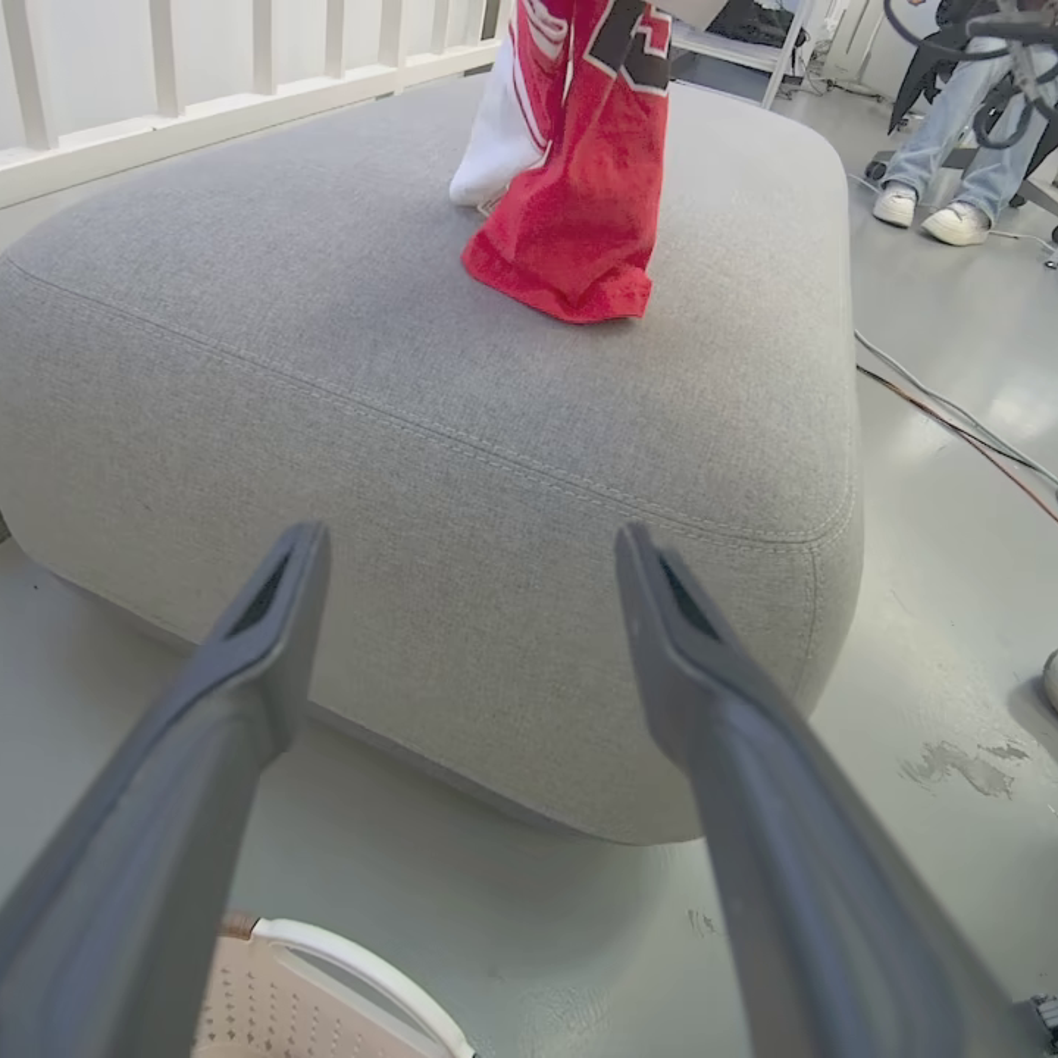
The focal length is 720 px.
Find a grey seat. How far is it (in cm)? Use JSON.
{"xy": [390, 338], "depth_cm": 36.4}
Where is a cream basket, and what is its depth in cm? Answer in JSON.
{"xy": [331, 970], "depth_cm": 34.2}
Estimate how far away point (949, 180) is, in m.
1.862
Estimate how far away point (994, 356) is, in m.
1.365
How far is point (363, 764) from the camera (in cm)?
54.3
